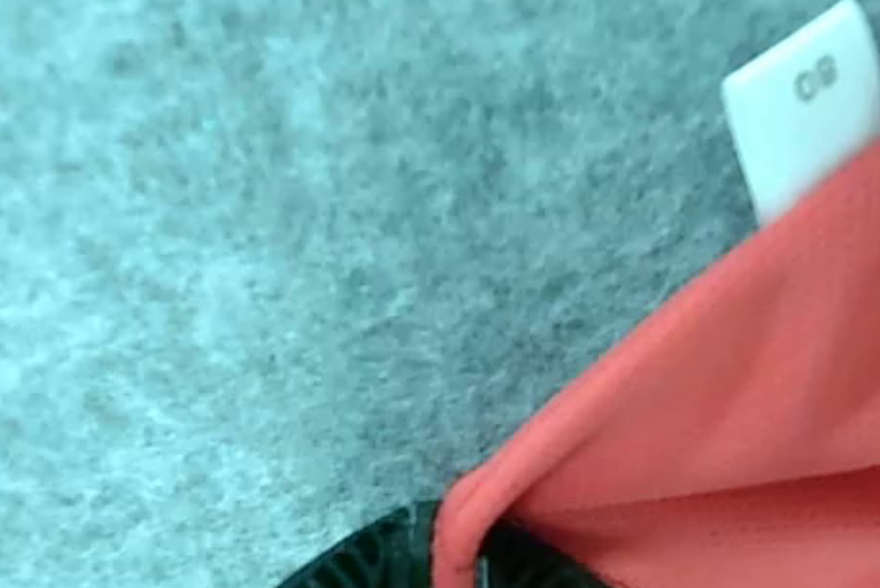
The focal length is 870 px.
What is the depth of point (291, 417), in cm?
11.0
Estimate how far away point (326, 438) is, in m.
0.112
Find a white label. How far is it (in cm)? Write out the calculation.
Pixel: (803, 108)
Endpoints: (767, 51), (842, 163)
Size in the image = √((842 - 767)² + (163 - 51)²) = 135 px
Actual size ≈ 1.4 cm
Depth = focal length × actual size / size in the image = 870 × 1.4 / 135 = 9.0 cm
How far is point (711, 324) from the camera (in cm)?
10.0
